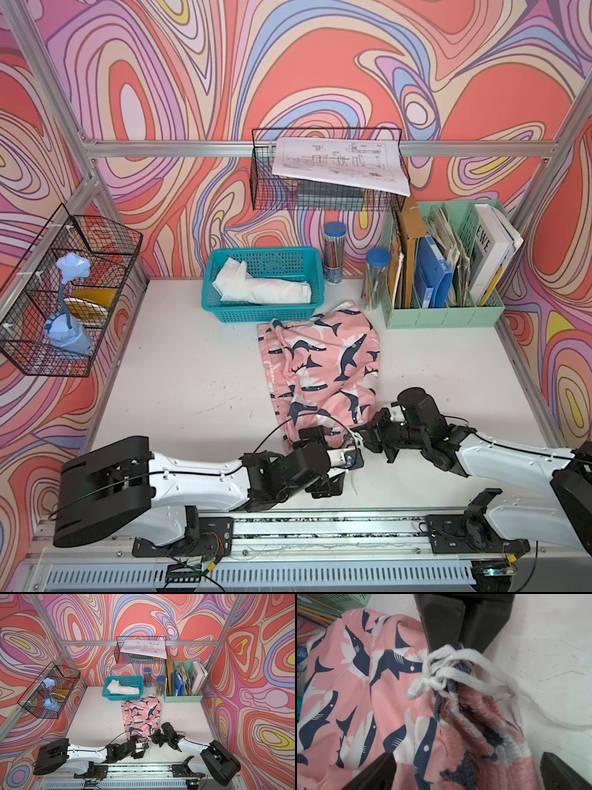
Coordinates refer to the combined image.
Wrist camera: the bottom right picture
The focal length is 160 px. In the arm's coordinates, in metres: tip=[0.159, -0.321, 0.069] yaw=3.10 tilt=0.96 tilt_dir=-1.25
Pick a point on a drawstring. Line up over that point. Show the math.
Drawstring: pixel (448, 667)
Where the gripper would land: (495, 756)
Offset right in the image ≈ 0.003 m
Offset up in the image ≈ 0.047 m
Image right, in the arm's axes = (cos(yaw), sin(yaw)) = (cos(3.10), sin(3.10)) = (-0.999, 0.042)
Image up, in the arm's axes = (-sin(yaw), cos(yaw)) = (-0.042, -0.999)
Move = offset right × image right + offset up × image up = 0.003 × (-0.999, 0.042) + 0.047 × (-0.042, -0.999) = (-0.005, -0.047) m
Target = tip + move = (0.159, -0.321) + (-0.005, -0.047) = (0.154, -0.368) m
Length of the move = √((-0.005)² + (-0.047)²) = 0.047 m
Lined up before moving (within 0.02 m)? 0.047 ≥ 0.02, so no
